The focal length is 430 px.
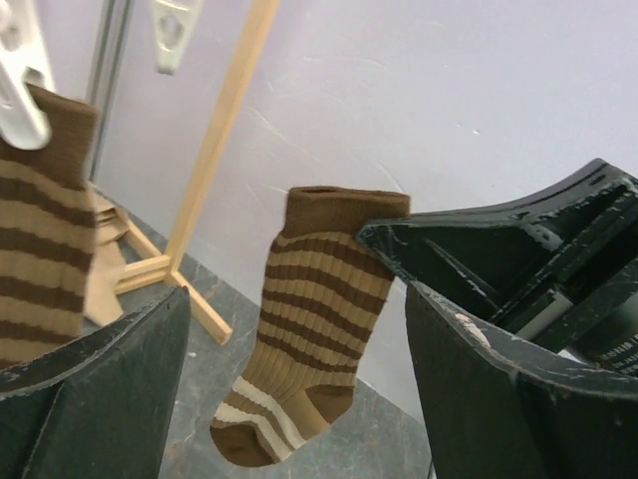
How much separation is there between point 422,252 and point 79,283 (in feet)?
0.520

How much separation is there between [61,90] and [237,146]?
284mm

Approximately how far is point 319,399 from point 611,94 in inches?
17.08

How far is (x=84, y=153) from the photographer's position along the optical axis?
0.453ft

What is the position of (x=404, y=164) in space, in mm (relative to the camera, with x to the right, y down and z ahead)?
(108, -96, 553)

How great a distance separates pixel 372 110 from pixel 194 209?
258 mm

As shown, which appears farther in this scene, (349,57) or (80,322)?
(349,57)

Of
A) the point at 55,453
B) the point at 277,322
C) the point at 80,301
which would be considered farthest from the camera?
the point at 277,322

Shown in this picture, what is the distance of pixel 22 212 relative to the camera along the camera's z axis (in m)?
0.152

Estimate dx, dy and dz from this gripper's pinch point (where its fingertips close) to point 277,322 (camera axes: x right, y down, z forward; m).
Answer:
(-0.018, 0.032, 0.115)

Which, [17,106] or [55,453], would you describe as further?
[17,106]

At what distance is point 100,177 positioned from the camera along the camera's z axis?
762 millimetres

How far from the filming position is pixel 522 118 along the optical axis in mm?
488

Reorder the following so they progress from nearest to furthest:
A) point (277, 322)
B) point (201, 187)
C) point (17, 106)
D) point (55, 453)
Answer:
point (55, 453)
point (17, 106)
point (277, 322)
point (201, 187)

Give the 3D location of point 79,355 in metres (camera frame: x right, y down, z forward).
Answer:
(-0.049, 0.024, 0.086)

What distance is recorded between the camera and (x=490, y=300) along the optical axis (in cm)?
20.7

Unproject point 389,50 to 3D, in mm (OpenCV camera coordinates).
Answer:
(83, -226, 518)

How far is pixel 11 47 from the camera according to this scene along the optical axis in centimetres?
12.1

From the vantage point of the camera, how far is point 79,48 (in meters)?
0.619

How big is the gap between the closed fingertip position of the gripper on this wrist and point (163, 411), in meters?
0.056

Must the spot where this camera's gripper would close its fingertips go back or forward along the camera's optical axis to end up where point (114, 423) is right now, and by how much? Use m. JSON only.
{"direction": "back", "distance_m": 0.064}

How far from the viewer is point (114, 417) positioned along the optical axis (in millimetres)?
85

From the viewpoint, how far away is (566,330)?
7.17 inches

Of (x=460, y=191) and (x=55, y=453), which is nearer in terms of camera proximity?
(x=55, y=453)

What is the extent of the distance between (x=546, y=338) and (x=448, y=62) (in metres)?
0.401

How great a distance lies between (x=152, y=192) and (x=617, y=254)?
0.689 metres

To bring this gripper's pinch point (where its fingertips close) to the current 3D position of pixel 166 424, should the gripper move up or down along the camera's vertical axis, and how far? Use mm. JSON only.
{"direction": "down", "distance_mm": 34}
